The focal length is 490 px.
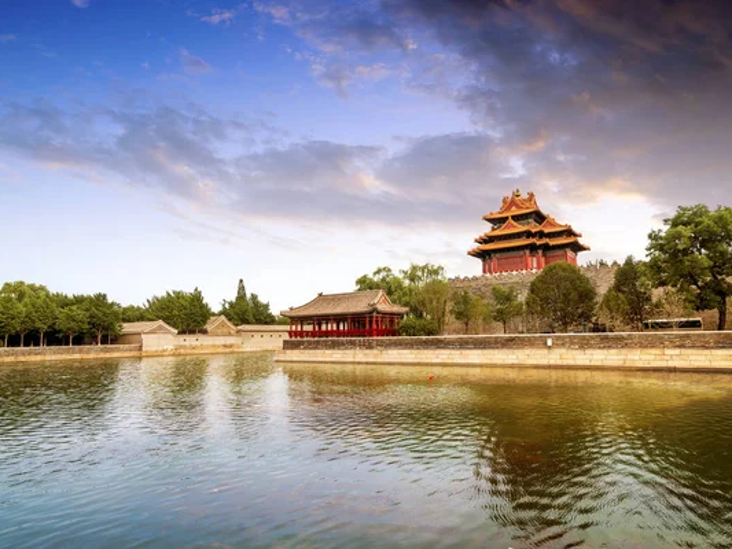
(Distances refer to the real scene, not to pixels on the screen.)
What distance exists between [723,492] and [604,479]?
174cm

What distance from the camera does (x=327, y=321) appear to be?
42.0 meters

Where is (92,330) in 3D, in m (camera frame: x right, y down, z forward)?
(-28.62, 5.85, 51.50)

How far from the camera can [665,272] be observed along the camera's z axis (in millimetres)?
29948

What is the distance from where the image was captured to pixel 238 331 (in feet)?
208

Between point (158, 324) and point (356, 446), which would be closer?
point (356, 446)

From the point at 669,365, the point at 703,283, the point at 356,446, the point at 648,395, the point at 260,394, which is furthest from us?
the point at 703,283

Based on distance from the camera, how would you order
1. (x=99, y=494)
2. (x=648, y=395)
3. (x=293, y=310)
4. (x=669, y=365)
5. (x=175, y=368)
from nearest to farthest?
(x=99, y=494), (x=648, y=395), (x=669, y=365), (x=175, y=368), (x=293, y=310)

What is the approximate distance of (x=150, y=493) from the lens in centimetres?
857

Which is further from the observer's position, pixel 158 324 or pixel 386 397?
pixel 158 324

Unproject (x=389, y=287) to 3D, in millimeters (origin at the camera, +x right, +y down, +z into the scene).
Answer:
(2597, 1464, 53643)

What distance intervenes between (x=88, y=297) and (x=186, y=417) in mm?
44663

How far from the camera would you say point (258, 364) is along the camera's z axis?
126ft

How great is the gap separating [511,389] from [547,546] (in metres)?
14.6

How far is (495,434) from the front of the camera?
12065 mm

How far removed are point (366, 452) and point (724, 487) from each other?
662 centimetres

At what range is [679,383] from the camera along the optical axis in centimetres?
2046

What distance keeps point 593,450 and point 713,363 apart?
18.5 metres

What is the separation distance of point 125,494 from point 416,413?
884cm

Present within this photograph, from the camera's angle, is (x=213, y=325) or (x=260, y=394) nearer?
(x=260, y=394)

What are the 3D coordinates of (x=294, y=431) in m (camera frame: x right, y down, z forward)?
(-1.91, 4.23, 13.08)

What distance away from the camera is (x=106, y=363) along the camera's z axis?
135 feet

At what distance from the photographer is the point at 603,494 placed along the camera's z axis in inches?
309
